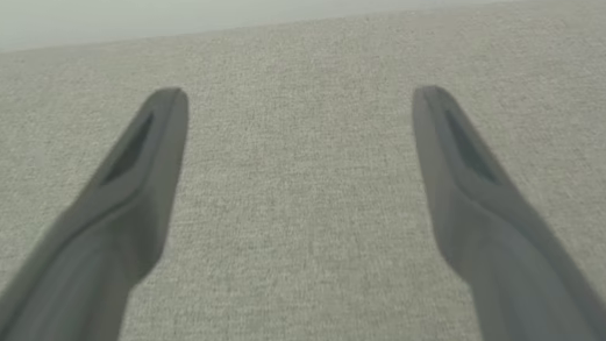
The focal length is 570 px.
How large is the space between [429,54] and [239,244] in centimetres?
18.3

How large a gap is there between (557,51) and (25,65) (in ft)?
1.248

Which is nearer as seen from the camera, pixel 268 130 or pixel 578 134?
pixel 578 134

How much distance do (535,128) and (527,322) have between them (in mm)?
237

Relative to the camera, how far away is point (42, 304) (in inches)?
2.71

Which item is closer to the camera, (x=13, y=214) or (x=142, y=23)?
(x=13, y=214)

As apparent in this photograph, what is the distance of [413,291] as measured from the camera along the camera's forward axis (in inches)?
8.91

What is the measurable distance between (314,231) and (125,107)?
0.537ft

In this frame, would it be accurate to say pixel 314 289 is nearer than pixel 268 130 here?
Yes

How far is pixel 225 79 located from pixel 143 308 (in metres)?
0.170

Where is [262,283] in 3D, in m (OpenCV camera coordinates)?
(-0.016, 0.044, 0.237)

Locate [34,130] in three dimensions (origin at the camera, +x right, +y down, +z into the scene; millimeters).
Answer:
(-161, -24, 344)

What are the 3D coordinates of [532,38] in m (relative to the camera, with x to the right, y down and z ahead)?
(0.150, -0.085, 0.355)

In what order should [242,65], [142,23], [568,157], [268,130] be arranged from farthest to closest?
[142,23] → [242,65] → [268,130] → [568,157]

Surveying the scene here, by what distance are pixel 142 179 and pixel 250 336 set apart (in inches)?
5.89

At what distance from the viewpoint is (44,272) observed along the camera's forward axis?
72mm

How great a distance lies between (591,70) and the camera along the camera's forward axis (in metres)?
0.318

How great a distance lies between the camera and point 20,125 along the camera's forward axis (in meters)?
0.351

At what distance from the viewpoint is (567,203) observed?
24.6cm

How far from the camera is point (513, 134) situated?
282 mm

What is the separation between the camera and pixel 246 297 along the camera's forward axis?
23.3cm

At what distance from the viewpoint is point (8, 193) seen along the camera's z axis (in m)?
0.299

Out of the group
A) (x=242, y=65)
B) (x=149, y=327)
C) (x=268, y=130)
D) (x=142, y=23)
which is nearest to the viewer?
(x=149, y=327)
